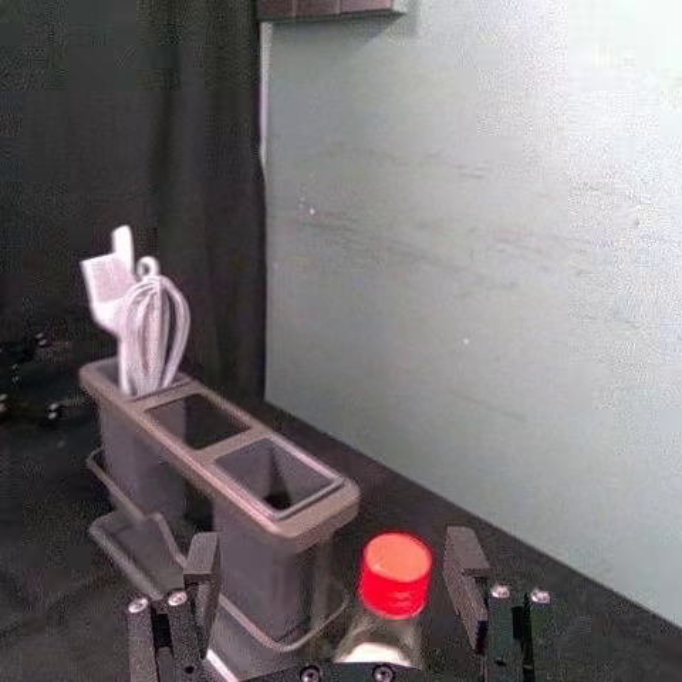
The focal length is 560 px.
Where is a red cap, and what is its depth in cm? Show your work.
Position in the image: (395, 578)
Edge pixels: (389, 617), (401, 533)
Span in the image = √((401 - 389)² + (617 - 533)²) = 85 px
True span ≈ 3.7 cm
Depth = focal length × true span / span in the image = 560 × 3.7 / 85 = 24.4 cm
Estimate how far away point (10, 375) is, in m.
0.500
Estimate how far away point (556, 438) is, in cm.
77.3
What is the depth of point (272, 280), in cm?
109.7
